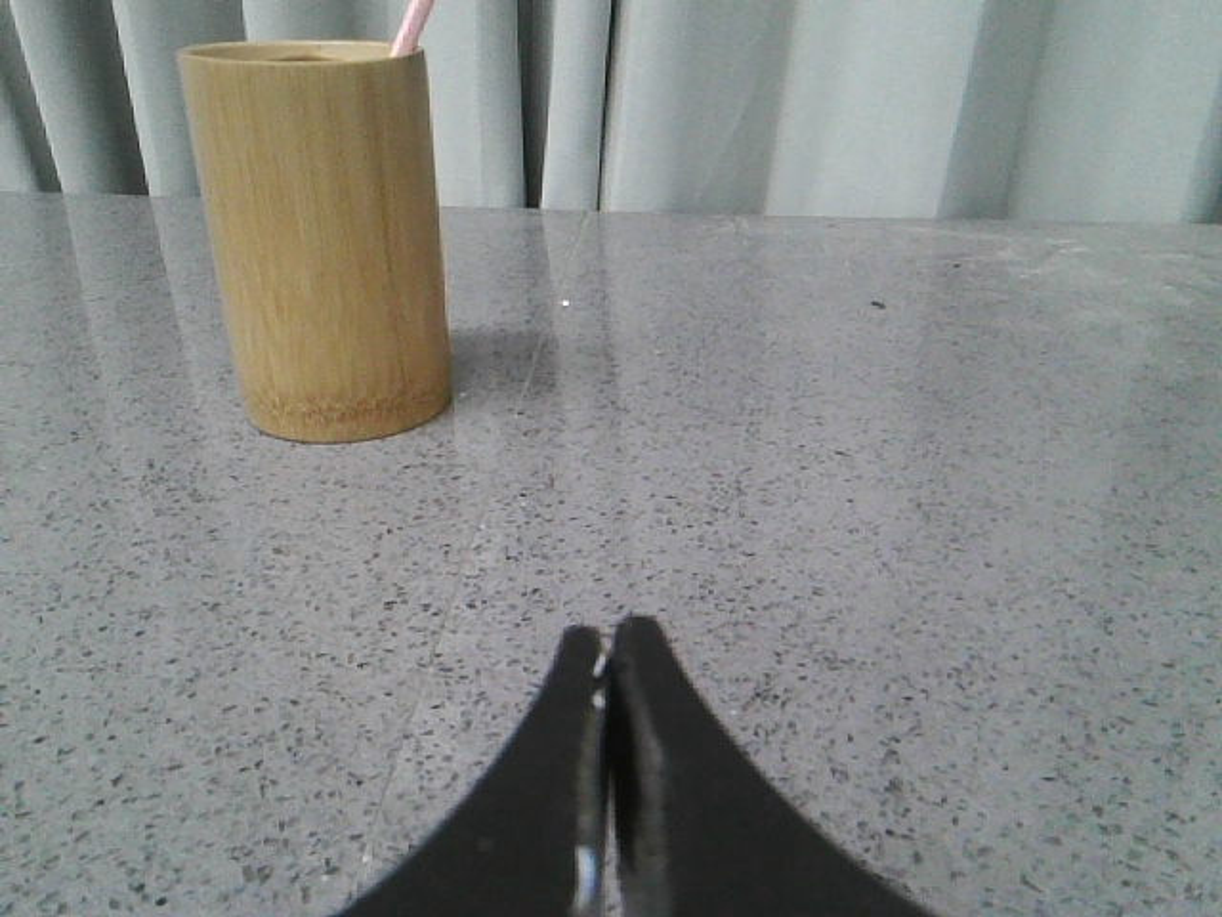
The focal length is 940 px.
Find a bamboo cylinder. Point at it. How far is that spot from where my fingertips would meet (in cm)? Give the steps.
Where the fingertips would meet: at (628, 694), depth ≈ 11.7 cm
Bamboo cylinder: at (323, 237), depth ≈ 30.4 cm
Ahead = object depth - fingertip depth = 30.4 - 11.7 = 18.7 cm
Right of the fingertips ≈ -9.4 cm
Down from the fingertips ≈ -9.6 cm
Straight-line distance = sqrt(ahead^2 + right^2 + down^2) = sqrt(18.7^2 + (-9.4)^2 + (-9.6)^2) = 23.0 cm
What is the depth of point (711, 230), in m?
0.617
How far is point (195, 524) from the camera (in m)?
0.291
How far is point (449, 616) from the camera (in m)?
0.253
